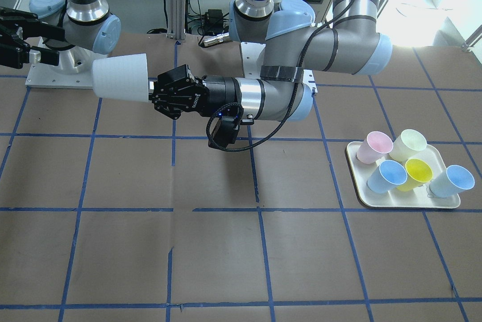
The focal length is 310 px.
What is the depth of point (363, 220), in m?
0.86
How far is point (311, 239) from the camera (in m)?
0.83
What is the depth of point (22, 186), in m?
0.86
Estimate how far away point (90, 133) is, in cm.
95.9
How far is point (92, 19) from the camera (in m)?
0.84
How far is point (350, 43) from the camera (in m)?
0.54
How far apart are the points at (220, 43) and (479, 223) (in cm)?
98.8
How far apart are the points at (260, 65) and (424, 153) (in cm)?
59.7
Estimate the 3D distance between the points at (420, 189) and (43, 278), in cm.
105.6
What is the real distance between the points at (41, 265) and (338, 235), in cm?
76.8
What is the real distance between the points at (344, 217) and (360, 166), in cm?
18.4
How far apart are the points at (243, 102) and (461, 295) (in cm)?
75.6
